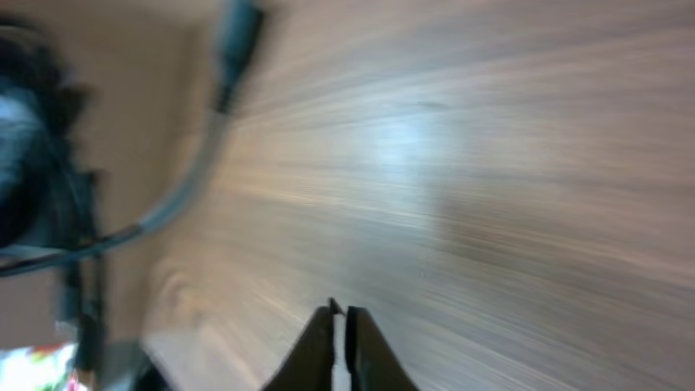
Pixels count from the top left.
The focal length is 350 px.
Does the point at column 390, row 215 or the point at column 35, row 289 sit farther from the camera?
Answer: the point at column 35, row 289
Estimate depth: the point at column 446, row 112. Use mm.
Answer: approx. 323 millimetres
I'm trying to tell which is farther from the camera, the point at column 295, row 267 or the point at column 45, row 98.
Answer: the point at column 295, row 267
